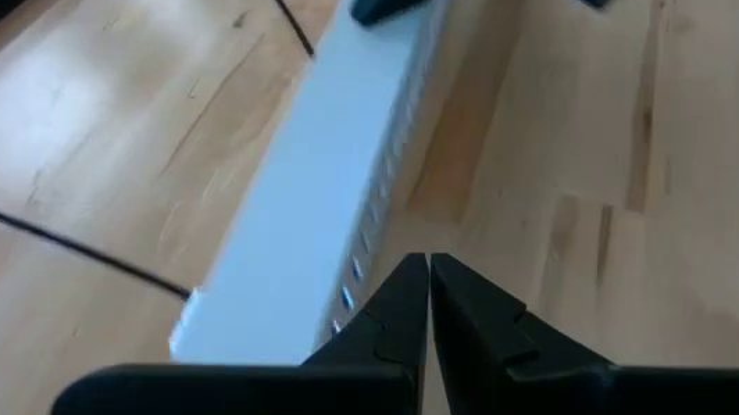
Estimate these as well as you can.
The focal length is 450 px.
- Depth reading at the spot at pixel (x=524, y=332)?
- 6.6 cm.
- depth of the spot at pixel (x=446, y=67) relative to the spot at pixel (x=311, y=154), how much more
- 8.0 cm.
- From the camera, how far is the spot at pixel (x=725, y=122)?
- 24.5 cm.
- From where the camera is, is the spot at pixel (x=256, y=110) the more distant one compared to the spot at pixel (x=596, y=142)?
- Yes.
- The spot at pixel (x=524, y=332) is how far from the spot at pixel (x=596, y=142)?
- 21.7 cm.
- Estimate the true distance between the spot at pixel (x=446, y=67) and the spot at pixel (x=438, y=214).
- 11.2 cm.
